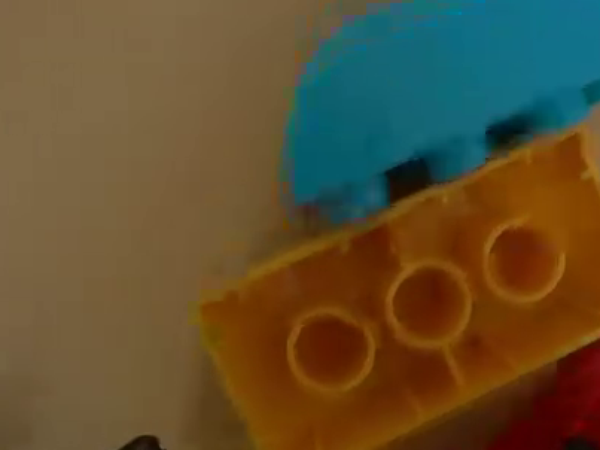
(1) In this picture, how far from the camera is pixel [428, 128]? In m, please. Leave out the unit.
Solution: 0.079
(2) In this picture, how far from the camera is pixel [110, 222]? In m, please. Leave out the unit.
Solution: 0.110
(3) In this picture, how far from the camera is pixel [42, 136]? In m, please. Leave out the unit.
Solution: 0.109
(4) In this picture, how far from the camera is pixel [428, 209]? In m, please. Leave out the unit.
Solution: 0.091
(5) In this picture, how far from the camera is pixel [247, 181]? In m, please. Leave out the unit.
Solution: 0.110
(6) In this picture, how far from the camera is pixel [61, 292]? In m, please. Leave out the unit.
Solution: 0.110
